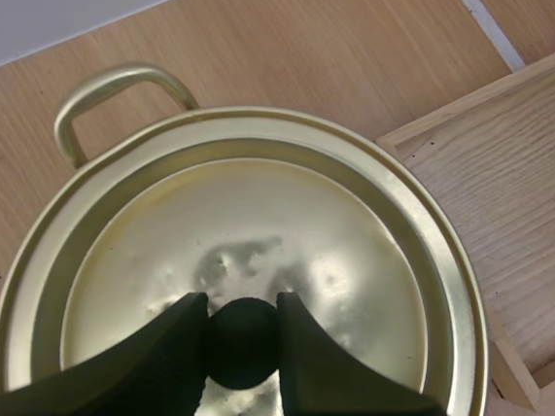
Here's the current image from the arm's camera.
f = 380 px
Give the depth of the lid at (257,215) relative to the camera.
[A] 83.6 cm [B] 14.6 cm [C] 46.8 cm [D] 26.1 cm
Answer:
B
Which has more distance from the camera: pixel (507,219) or pixel (411,362)?
[A] pixel (411,362) [B] pixel (507,219)
Answer:
B
Tell me how far it is between pixel (150,359) and the lid at (257,215).
[A] 5.3 cm [B] 3.6 cm [C] 2.5 cm [D] 7.7 cm
Answer:
D
Okay, how far behind pixel (150,359) does pixel (432,187) sit?
[A] 23.1 cm [B] 14.4 cm
Answer:
B
What's the distance to pixel (466,267) from the camera position?
[A] 14.2 cm [B] 22.1 cm [C] 9.1 cm [D] 34.3 cm
Answer:
A
Along the viewing direction, how far away is pixel (487,89)?
[A] 10.7 cm [B] 22.1 cm
Answer:
B
Estimate how far pixel (487,89) lies from pixel (432,187) in the physical scene.
[A] 6.6 cm [B] 13.8 cm
Answer:
A
At what distance from the camera does pixel (128,160) appear?
[A] 14.1 cm [B] 23.3 cm [C] 38.5 cm
Answer:
A
